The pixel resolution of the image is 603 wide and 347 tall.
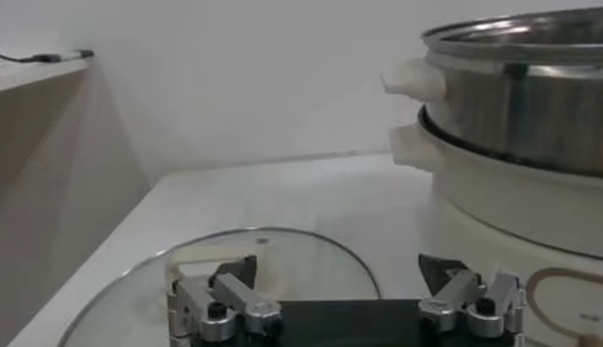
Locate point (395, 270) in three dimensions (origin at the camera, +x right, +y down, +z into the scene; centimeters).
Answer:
(9.5, 9.7, 40.5)

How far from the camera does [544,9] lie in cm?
59.6

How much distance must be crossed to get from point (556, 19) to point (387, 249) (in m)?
0.304

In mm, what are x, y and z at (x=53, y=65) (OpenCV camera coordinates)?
(-359, -156, 594)

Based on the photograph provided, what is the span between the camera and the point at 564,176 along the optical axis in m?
0.226

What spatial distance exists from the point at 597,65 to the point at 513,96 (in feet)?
0.147

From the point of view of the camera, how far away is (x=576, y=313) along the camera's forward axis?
0.253 meters

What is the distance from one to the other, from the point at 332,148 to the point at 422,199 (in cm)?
22.2

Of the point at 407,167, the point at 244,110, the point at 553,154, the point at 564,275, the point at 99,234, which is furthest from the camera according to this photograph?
the point at 99,234

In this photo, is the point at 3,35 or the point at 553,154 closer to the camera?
the point at 553,154

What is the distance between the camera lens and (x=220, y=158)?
0.734 m

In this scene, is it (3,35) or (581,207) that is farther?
(3,35)

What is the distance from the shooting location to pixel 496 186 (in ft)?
0.876

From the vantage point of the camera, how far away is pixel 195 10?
63.7cm

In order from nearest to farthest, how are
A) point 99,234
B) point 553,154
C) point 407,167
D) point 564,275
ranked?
point 553,154, point 564,275, point 407,167, point 99,234

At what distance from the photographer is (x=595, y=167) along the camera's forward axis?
0.712 feet

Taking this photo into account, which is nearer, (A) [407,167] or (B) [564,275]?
(B) [564,275]

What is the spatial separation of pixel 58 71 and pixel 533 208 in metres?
0.641

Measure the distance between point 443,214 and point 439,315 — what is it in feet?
0.656

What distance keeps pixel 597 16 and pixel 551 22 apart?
0.141 ft

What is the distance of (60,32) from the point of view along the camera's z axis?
26.22 inches

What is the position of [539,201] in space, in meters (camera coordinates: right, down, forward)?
(0.148, 0.017, 0.246)

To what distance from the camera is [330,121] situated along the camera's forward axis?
693 mm
